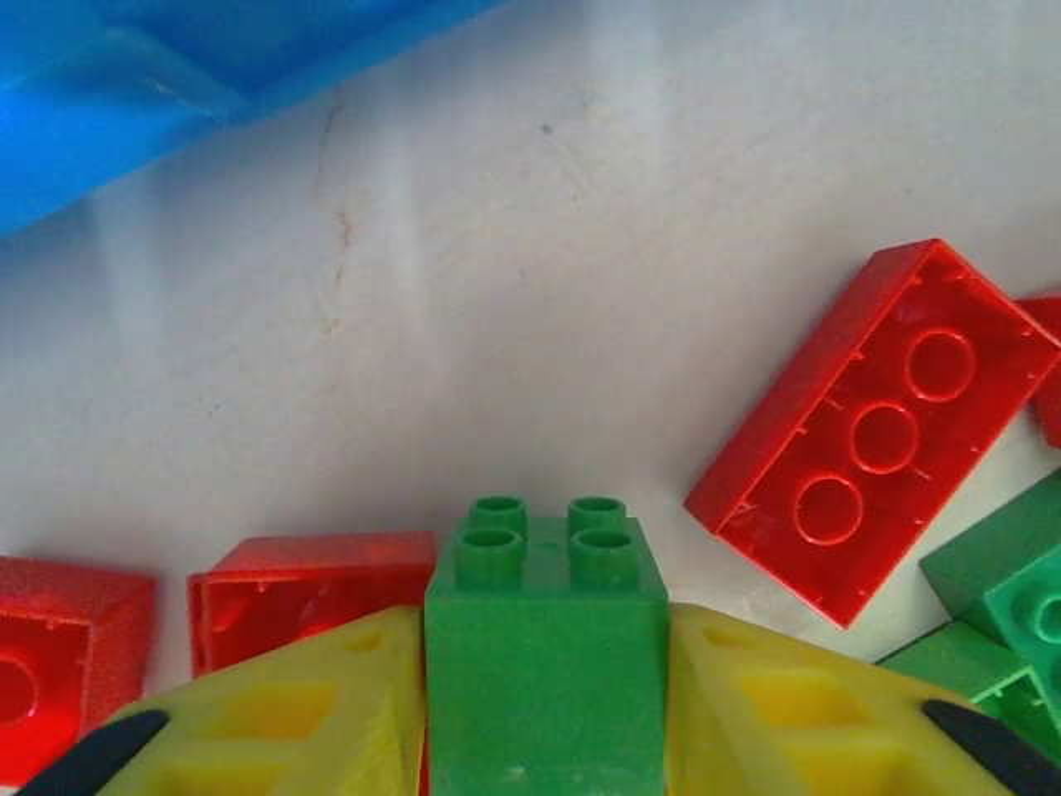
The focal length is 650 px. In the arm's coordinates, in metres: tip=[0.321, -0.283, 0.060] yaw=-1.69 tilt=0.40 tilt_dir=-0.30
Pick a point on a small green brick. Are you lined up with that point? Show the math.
Small green brick: at (997, 572)
Spot straight below the gripper: (542, 639)
Gap right in the picture ≈ 0.090 m
Gap up in the picture ≈ -0.002 m
Picture right, in the arm's axes = (cos(yaw), sin(yaw)) = (cos(-1.69), sin(-1.69)) = (-0.119, -0.993)
Picture up, in the arm's axes = (-sin(yaw), cos(yaw)) = (0.993, -0.119)
Move = gap right × picture right + gap up × picture up = 0.090 × (-0.119, -0.993) + (-0.002) × (0.993, -0.119) = (-0.013, -0.089) m
Goal = tip + move = (0.321, -0.283) + (-0.013, -0.089) = (0.308, -0.372) m
Distance to move = √((-0.013)² + (-0.089)²) = 0.090 m
Lined up (within 0.02 m)? 0.090 ≥ 0.02, so no
